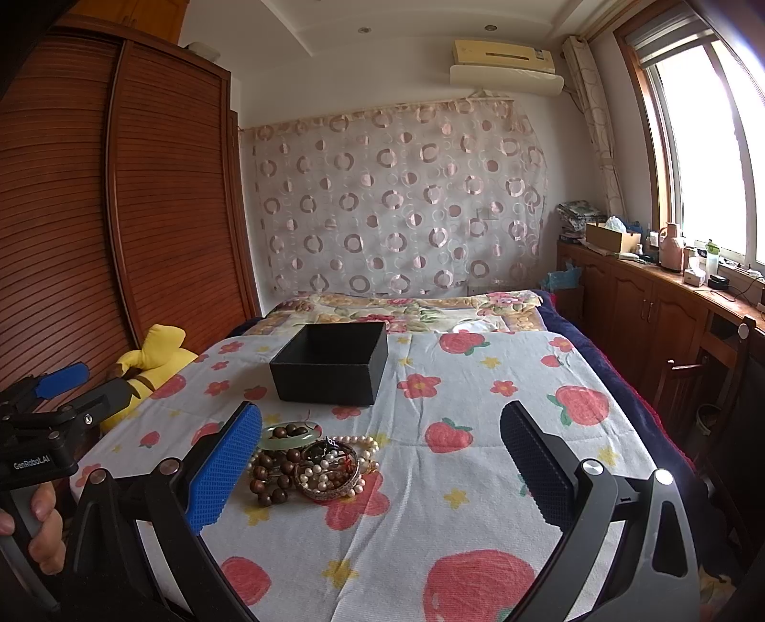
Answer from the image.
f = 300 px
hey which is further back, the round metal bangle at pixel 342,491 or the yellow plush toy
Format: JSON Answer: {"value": "yellow plush toy"}
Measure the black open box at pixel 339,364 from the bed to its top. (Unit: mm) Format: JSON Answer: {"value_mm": 57}
